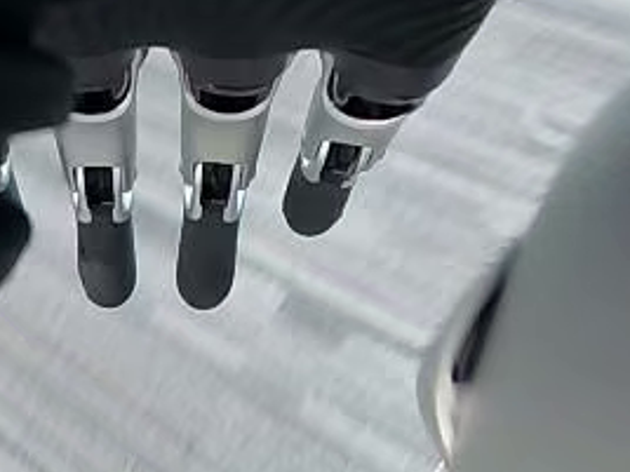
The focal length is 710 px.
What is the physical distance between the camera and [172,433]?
0.61 meters

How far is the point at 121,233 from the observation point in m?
0.15

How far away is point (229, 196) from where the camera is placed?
15.0 centimetres

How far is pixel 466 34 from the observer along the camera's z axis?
9.7 centimetres

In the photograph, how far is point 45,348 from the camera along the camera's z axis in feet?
2.20

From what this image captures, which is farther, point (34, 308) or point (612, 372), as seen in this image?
point (34, 308)

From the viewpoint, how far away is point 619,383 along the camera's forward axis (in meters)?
0.15

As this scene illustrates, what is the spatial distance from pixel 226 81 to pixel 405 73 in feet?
0.08

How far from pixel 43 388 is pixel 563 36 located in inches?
21.76

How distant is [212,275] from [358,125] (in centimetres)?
5.2

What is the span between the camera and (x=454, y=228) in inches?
24.29

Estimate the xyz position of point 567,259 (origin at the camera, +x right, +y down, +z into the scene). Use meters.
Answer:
(0.054, 0.006, 0.173)

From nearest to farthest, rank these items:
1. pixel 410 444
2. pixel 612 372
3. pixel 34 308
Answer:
pixel 612 372 → pixel 410 444 → pixel 34 308

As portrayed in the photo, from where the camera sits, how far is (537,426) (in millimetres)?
162

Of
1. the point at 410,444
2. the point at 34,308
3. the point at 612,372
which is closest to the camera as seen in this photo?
the point at 612,372

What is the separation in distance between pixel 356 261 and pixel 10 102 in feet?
1.88

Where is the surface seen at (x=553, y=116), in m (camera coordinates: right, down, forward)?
(0.183, -0.091, 0.633)

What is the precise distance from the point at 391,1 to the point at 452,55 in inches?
0.80

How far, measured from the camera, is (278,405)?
596 millimetres

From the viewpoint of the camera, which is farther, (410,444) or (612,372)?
(410,444)

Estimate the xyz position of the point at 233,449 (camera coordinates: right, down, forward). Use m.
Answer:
(-0.067, 0.183, 0.591)

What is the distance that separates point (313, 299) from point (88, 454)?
255 mm
